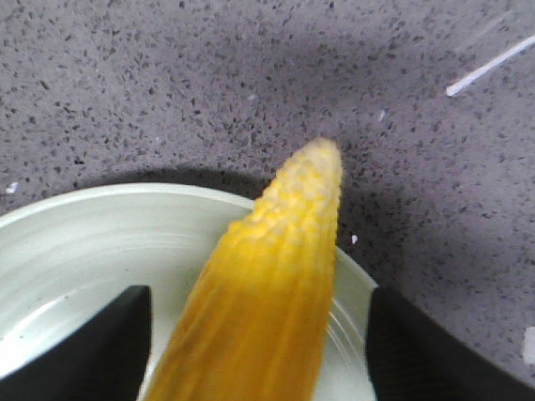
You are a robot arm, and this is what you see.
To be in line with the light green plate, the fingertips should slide 7.3 cm left.
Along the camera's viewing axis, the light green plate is 15.7 cm out.
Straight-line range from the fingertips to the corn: 1.8 cm.
